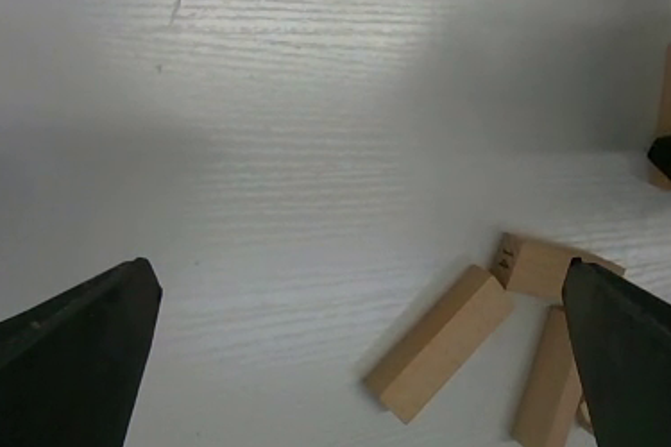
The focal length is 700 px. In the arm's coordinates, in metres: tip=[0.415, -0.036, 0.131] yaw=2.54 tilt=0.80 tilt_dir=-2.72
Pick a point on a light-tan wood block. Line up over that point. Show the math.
Light-tan wood block: pixel (530, 265)
Spot straight below the gripper: (207, 179)
Error right in the picture ~ 0.145 m
Error up in the picture ~ -0.054 m
Picture right, in the arm's axes = (cos(yaw), sin(yaw)) = (cos(2.54), sin(2.54)) = (-0.824, 0.566)
Picture up, in the arm's axes = (-sin(yaw), cos(yaw)) = (-0.566, -0.824)
Move = error right * picture right + error up * picture up = 0.145 * (-0.824, 0.566) + (-0.054) * (-0.566, -0.824) = (-0.089, 0.127) m
New position = tip + move = (0.415, -0.036) + (-0.089, 0.127) = (0.326, 0.091) m
Length of the move = sqrt((-0.089)**2 + 0.127**2) = 0.155 m
Lined up already (within 0.02 m)? 0.155 >= 0.02, so no
